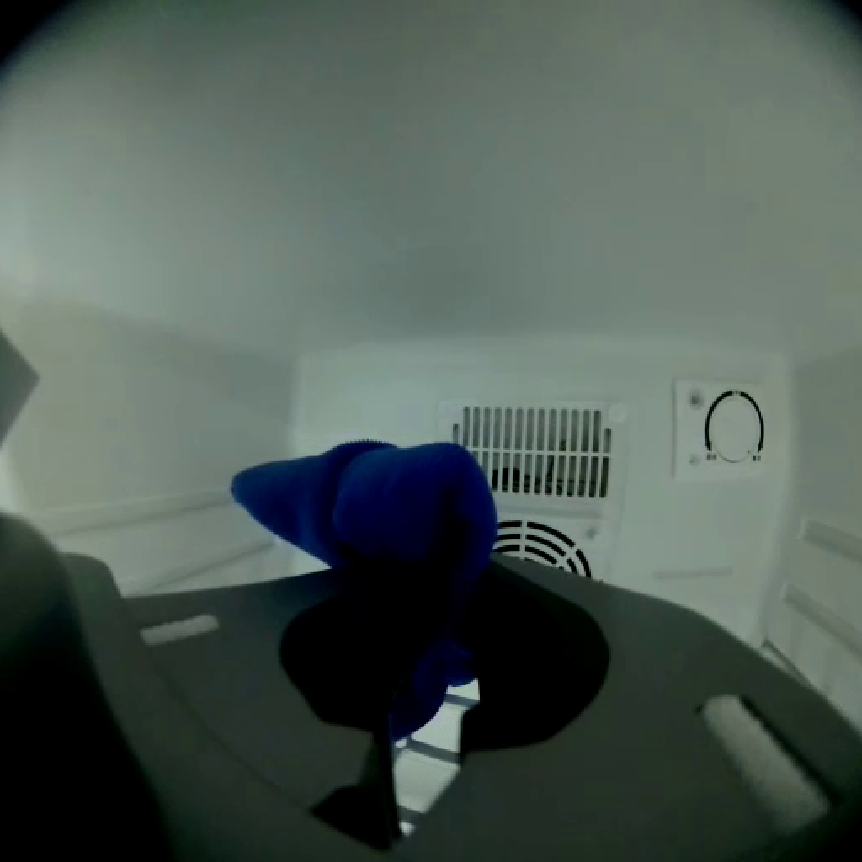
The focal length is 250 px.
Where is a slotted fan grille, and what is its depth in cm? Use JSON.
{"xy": [529, 450], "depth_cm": 13.3}
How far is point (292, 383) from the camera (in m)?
0.17
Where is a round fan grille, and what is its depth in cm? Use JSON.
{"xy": [526, 539], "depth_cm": 12.4}
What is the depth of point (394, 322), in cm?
12.6
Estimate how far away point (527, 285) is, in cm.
8.8
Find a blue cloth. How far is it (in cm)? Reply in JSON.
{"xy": [369, 507], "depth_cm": 7.2}
